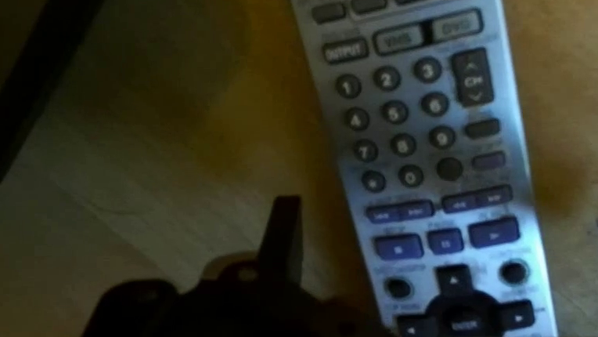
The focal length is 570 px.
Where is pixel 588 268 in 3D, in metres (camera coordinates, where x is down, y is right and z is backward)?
(0.031, 0.091, -0.174)

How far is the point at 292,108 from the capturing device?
0.549 ft

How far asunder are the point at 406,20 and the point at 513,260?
0.238 feet

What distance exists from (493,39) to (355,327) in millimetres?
77

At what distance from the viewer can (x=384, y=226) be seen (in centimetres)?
15.9

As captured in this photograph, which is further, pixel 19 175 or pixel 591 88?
pixel 19 175

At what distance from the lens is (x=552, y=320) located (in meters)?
0.16

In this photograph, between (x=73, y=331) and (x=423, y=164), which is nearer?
(x=423, y=164)

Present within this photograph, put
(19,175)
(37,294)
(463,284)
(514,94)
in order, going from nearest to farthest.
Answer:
(514,94) → (463,284) → (19,175) → (37,294)

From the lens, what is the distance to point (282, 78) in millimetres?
164

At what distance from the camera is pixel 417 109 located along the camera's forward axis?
141mm

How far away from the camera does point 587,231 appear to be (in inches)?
6.61

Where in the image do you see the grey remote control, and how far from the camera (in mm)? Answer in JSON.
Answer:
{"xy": [426, 114], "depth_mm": 141}

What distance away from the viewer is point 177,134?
181mm

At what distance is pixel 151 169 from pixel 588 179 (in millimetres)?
134

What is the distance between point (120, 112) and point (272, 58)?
5.3cm

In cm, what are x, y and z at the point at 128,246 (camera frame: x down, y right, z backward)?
(2.7, -5.8, -20.7)

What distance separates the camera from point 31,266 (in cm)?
22.1
